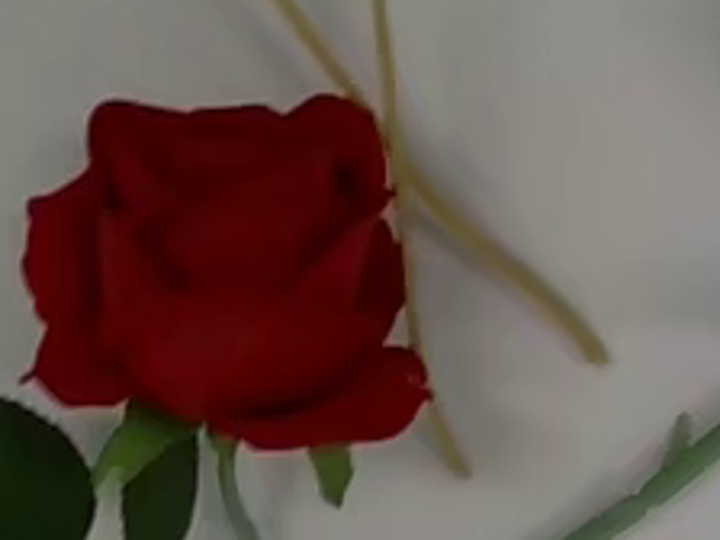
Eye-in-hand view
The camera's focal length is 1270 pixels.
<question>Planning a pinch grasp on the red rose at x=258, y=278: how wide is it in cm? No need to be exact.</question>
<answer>8</answer>
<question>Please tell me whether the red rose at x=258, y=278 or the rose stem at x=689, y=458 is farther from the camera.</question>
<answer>rose stem</answer>
